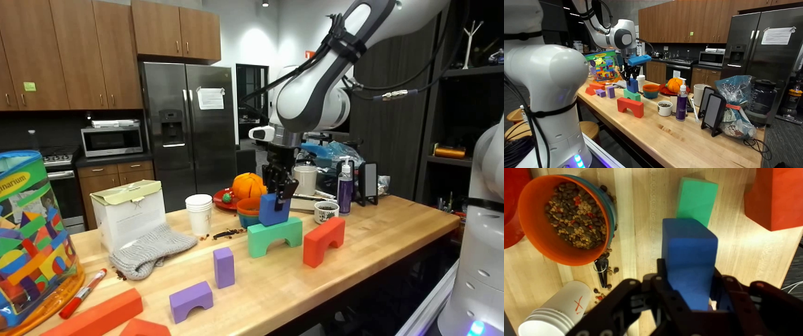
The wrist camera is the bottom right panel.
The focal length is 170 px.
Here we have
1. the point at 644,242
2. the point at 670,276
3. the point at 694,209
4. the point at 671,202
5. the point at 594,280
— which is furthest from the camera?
the point at 594,280

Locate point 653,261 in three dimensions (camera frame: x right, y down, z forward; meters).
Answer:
(0.000, 0.017, 0.311)

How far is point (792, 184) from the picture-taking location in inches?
6.61

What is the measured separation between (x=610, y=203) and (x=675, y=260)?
15.6 cm

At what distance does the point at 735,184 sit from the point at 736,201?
0.081 ft

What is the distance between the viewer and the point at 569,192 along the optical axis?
230 millimetres

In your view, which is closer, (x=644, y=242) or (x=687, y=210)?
(x=687, y=210)

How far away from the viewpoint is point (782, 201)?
0.175 m

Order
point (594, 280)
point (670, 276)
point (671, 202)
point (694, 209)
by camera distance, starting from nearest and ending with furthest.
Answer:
point (670, 276) < point (694, 209) < point (671, 202) < point (594, 280)

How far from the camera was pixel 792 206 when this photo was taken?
0.578 feet

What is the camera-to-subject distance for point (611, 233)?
0.766 feet

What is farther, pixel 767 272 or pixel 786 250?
pixel 767 272

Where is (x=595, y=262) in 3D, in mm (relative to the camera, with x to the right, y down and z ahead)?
(-108, 19, 320)

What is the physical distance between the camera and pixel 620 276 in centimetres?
33.4

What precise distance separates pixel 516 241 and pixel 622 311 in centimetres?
30.2

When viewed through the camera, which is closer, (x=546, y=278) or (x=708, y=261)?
(x=708, y=261)

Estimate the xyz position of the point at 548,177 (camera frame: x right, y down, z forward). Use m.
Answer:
(-0.120, -0.085, 0.196)

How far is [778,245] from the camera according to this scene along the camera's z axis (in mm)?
273

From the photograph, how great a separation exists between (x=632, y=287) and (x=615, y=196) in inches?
7.71

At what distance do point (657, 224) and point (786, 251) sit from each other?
213 millimetres

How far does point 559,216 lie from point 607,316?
216 mm

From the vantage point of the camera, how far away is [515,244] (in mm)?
330

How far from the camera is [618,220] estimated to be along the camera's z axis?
0.926 ft
